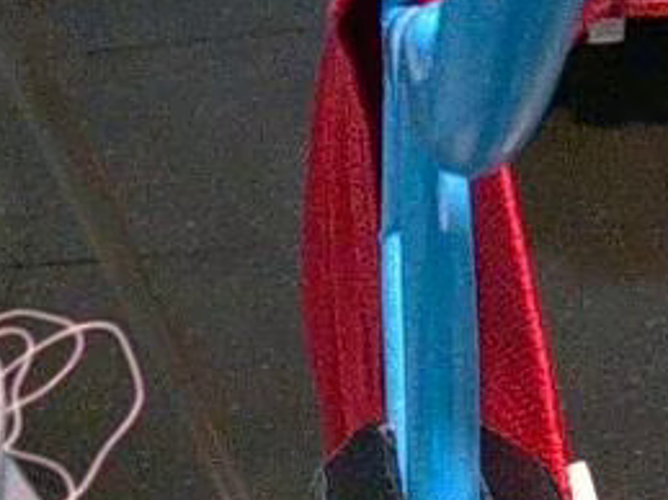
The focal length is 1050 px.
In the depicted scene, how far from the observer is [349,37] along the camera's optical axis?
118 mm

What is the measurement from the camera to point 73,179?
44.2cm

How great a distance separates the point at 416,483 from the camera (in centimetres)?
8.0

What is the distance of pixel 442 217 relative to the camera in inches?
3.07

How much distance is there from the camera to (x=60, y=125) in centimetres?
42.5

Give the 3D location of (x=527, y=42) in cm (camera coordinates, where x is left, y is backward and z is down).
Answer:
(-1.1, -5.9, -1.2)

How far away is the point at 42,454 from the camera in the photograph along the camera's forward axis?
113.6 centimetres

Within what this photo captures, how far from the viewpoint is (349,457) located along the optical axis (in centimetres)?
9.1

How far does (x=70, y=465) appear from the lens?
1.124 meters

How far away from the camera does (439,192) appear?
7.8 centimetres
